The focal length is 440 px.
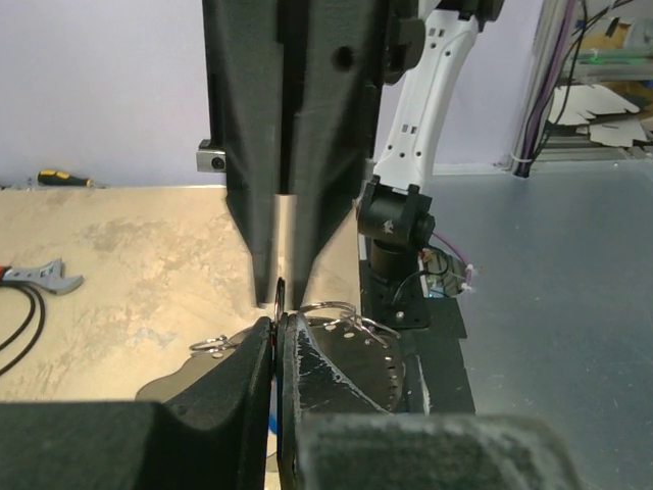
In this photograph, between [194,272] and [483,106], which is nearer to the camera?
[194,272]

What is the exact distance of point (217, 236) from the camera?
69.7cm

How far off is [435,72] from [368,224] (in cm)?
17.8

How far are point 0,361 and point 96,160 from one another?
45.8 centimetres

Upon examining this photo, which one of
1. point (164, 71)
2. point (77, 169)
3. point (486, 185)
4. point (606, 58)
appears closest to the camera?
point (164, 71)

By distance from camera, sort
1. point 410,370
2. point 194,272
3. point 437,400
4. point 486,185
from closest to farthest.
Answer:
point 437,400
point 410,370
point 194,272
point 486,185

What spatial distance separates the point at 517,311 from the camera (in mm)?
558

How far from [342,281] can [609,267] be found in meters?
0.366

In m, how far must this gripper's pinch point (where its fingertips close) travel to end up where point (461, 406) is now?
0.378

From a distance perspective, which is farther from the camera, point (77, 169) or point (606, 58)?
point (606, 58)

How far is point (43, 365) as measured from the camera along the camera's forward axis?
1.687 ft

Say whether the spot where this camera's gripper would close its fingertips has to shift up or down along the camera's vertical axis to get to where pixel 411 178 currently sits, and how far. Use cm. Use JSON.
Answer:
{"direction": "up", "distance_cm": 10.0}

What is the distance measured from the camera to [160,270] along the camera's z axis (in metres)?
0.640

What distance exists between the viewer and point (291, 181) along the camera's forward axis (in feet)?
0.436

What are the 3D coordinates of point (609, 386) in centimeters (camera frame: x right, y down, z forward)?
(30.2, 15.1, 47.7)

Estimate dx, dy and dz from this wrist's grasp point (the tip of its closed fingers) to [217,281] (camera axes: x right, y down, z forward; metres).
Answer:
(-0.141, 0.026, 0.473)

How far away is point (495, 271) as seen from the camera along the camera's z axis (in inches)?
24.11

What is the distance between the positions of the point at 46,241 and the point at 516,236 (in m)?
0.748

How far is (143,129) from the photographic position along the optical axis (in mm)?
800

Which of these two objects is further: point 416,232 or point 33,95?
point 33,95

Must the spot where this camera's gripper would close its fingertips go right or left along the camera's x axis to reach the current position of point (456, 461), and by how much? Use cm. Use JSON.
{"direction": "right", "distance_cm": 2.4}

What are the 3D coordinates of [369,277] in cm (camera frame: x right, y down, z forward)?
(5.9, 4.4, 60.5)

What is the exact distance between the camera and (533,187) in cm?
77.1

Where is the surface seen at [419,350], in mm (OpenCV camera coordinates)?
(108, 123, 515)

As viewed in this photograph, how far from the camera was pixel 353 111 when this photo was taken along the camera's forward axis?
0.150 m

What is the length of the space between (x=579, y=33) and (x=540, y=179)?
23.4 centimetres

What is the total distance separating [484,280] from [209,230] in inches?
16.73
